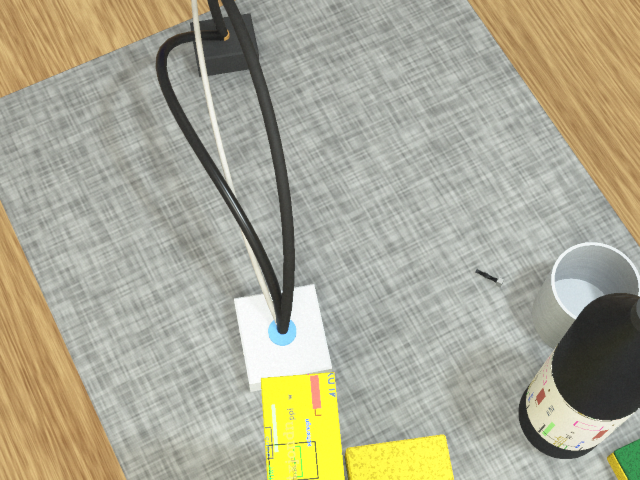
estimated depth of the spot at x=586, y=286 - 113.3 cm
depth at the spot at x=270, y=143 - 95.3 cm
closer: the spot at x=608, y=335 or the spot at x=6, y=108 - the spot at x=608, y=335
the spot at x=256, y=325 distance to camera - 107.9 cm
